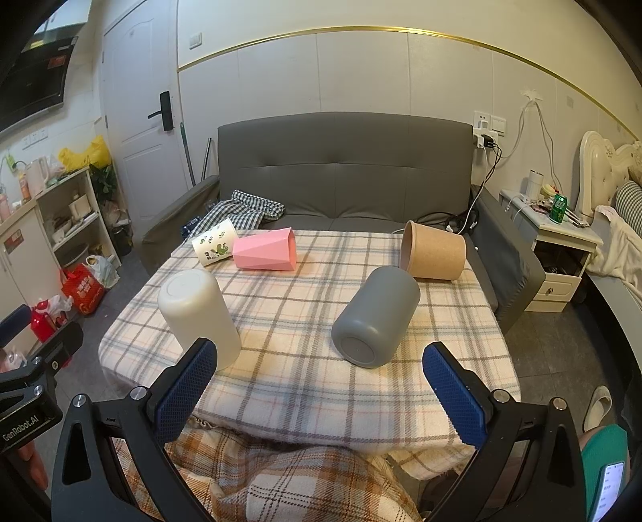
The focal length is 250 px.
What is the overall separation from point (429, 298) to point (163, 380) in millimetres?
341

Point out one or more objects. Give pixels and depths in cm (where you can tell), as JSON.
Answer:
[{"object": "white leaf-print cup", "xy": [212, 243], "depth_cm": 40.0}, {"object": "grey cup", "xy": [375, 317], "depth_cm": 22.8}, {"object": "pink cup", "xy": [265, 253], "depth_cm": 37.6}, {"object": "grey sofa", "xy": [345, 172], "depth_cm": 96.7}, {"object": "plaid blanket", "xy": [281, 478]}, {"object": "brown paper cup", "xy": [435, 251], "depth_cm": 32.1}]

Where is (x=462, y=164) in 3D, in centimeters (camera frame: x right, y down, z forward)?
(57.7, -43.1, 82.8)

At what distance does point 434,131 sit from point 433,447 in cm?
101.5

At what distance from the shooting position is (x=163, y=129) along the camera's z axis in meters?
1.108

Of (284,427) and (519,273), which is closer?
(284,427)

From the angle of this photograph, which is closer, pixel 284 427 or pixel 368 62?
pixel 284 427

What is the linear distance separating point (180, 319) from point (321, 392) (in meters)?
0.156

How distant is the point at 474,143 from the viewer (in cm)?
80.8

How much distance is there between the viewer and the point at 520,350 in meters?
0.737

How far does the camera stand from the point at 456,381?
71 mm

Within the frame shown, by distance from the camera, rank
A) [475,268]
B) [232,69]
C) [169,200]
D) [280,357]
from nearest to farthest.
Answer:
1. [280,357]
2. [475,268]
3. [232,69]
4. [169,200]

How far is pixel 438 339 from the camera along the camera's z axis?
0.274m

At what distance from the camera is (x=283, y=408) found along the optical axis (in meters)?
0.215

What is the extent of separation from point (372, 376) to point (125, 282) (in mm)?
1693

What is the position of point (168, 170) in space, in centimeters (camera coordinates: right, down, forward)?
(-98.4, -64.1, 127.4)

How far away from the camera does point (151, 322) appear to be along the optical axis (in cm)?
30.9

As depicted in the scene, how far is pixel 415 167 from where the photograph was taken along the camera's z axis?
88.6cm
